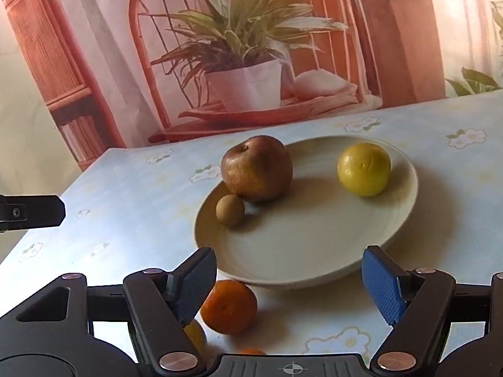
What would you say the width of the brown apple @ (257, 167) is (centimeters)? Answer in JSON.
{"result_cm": 6.5}
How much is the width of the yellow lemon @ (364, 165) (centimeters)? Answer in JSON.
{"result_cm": 4.4}
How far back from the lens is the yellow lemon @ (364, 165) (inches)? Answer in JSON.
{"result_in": 11.8}
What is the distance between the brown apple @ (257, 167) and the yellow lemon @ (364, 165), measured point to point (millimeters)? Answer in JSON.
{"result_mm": 95}
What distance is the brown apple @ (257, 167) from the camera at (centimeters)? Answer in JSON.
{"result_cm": 33.0}
